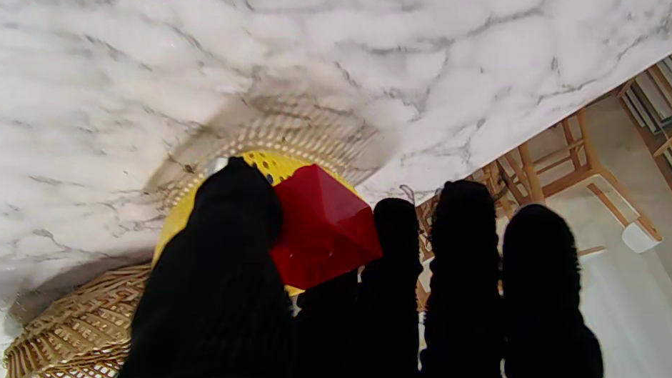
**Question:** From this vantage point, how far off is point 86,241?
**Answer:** 0.322 metres

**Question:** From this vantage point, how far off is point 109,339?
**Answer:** 0.331 metres

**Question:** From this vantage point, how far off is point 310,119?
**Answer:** 0.266 metres

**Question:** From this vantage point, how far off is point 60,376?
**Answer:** 0.504 metres

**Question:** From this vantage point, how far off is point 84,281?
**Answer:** 0.382 metres

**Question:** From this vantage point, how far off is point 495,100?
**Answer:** 0.308 metres

